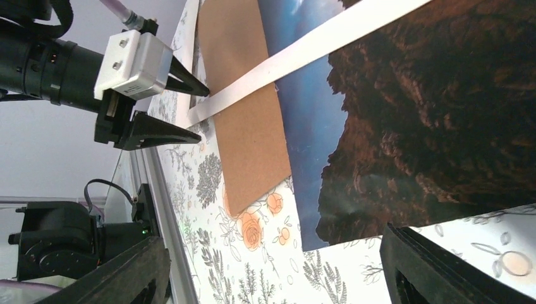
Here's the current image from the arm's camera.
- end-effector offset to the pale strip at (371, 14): 5.8 cm to the right, 7.8 cm up, 11.7 cm forward
